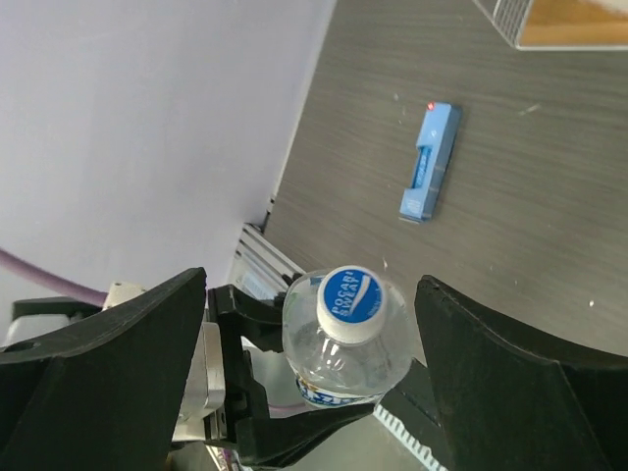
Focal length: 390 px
Given the blue label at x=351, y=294 and the small blue box at x=442, y=122, which one is closer to the end-effector's fingertips?
(A) the blue label
(B) the small blue box
Answer: A
In the wrist camera image, does the small blue box at x=442, y=122 need to be moved right or left to be at the bottle?
(A) right
(B) left
Answer: B
Can you tell whether the small blue box at x=442, y=122 is farther from the camera or closer to it than the bottle?
(A) closer
(B) farther
Answer: B
In the image, should the bottle move up or down to reach the small blue box at x=442, y=122?
(A) up
(B) down
Answer: A
